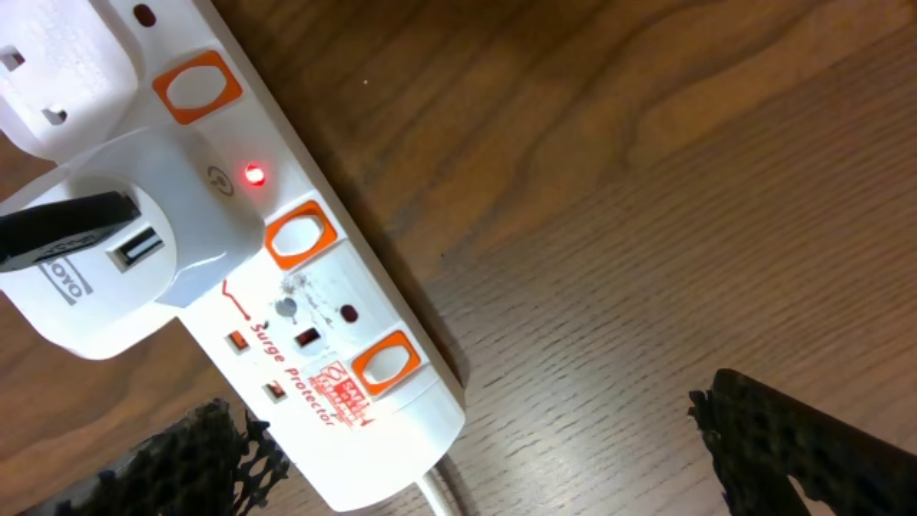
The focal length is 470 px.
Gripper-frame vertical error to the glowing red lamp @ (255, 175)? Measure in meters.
Shift 0.034 m up.

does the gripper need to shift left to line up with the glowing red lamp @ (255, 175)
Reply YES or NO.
YES.

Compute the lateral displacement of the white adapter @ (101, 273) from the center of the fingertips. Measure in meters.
Maybe 0.090 m left.

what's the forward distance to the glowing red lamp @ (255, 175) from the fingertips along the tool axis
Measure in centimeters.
Around 7.0 cm to go.

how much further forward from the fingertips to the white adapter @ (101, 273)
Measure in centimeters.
3.2 cm along the approach axis.

